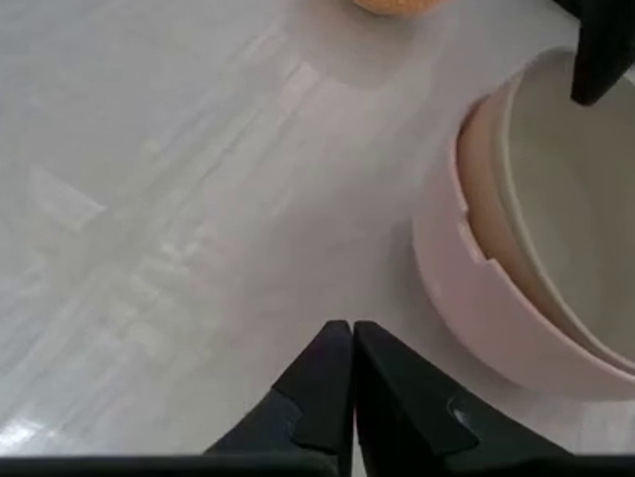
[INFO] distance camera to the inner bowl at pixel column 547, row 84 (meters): 0.30
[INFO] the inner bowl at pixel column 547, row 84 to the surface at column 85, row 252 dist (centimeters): 26
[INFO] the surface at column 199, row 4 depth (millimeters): 396
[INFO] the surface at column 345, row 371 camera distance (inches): 3
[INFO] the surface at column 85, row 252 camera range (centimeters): 26
